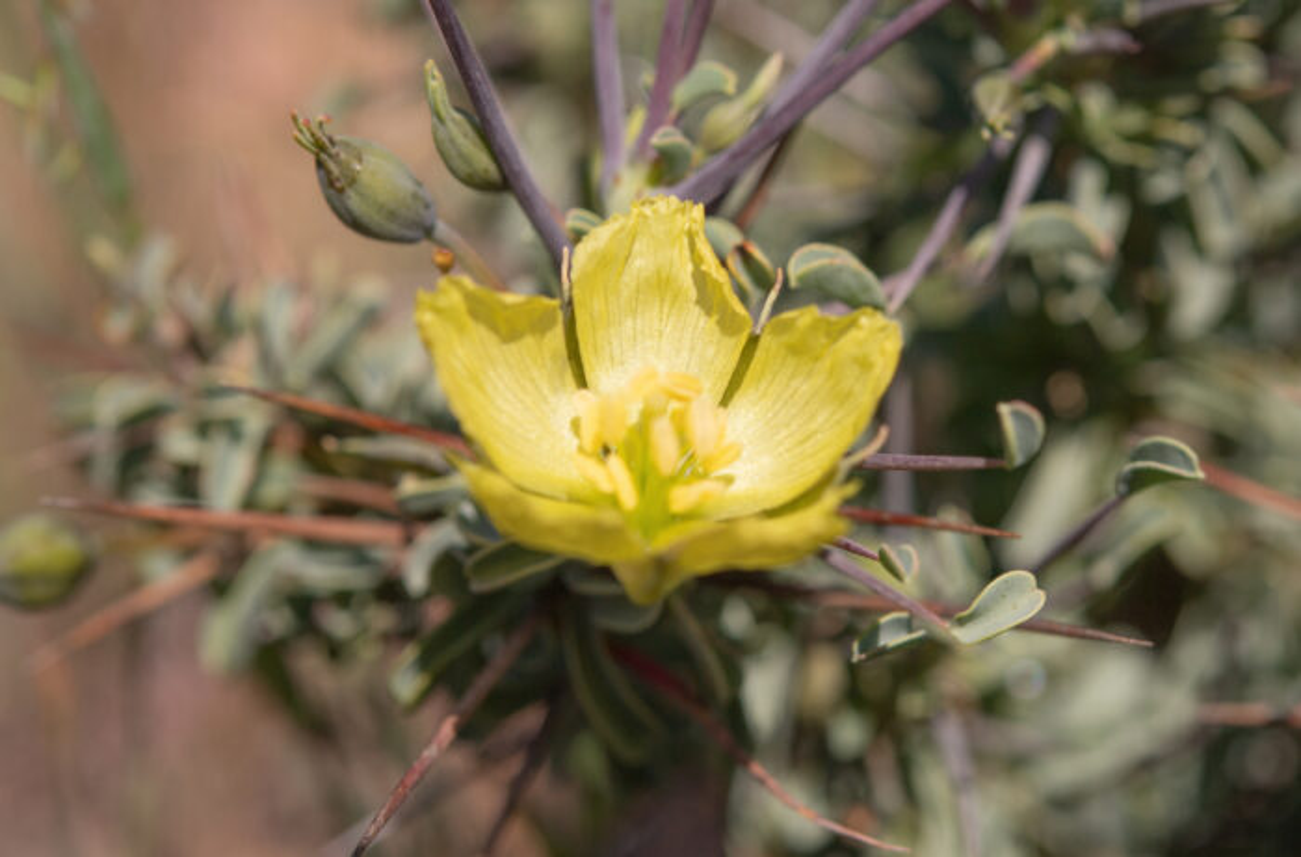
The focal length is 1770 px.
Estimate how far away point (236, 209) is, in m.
0.161
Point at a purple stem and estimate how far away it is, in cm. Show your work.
Pixel: (943, 225)
Opposite edges: (887, 309), (1004, 138)
Size in the image = √((1004 - 887)² + (309 - 138)²) = 207 px
Real size ≈ 1.4 cm
Distance from the camera = focal length · real size / size in the image = 1770 · 1.4 / 207 = 12.0 cm
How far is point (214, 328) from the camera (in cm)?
14.6
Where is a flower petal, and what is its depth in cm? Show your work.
Pixel: (735, 545)
Opposite edges: (619, 580), (855, 487)
Size in the image = √((855 - 619)² + (580 - 487)²) = 254 px
Real size ≈ 1.3 cm
Distance from the camera = focal length · real size / size in the image = 1770 · 1.3 / 254 = 9.1 cm
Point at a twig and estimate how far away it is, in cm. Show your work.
Pixel: (887, 606)
Opposite edges: (705, 580), (1151, 644)
Size in the image = √((1151 - 705)² + (644 - 580)²) = 451 px
Real size ≈ 3.0 cm
Distance from the camera = focal length · real size / size in the image = 1770 · 3.0 / 451 = 11.8 cm
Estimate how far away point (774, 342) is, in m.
0.106
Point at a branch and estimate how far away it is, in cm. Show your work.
Pixel: (244, 519)
Opposite edges: (43, 501), (404, 538)
Size in the image = √((404 - 43)² + (538 - 501)²) = 363 px
Real size ≈ 2.7 cm
Distance from the camera = focal length · real size / size in the image = 1770 · 2.7 / 363 = 13.2 cm
